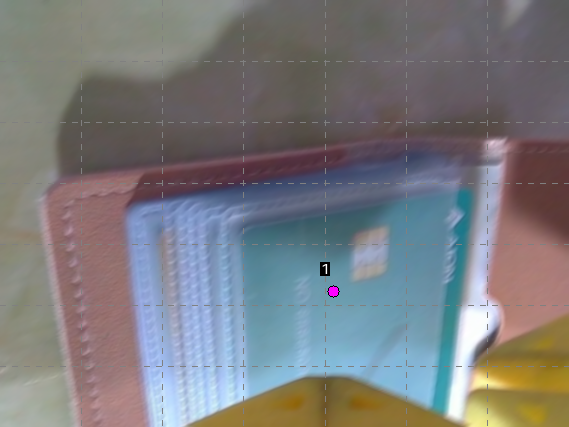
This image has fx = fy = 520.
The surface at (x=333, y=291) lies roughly 0.6 in from the fingertips.
